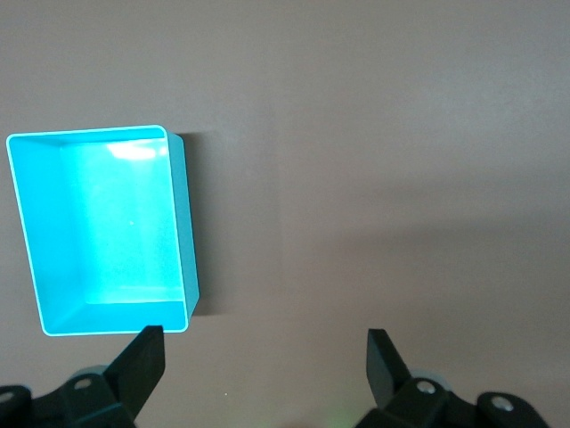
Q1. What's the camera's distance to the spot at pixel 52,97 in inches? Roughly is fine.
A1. 23 inches

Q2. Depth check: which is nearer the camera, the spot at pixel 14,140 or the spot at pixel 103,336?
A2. the spot at pixel 14,140

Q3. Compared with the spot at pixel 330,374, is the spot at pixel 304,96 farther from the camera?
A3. no

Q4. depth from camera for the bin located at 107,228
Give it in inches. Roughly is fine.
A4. 24 inches

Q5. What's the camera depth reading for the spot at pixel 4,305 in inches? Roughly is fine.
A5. 26 inches

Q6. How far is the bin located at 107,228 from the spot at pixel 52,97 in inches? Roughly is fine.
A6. 9 inches

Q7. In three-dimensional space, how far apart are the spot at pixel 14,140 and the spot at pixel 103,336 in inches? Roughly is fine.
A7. 15 inches

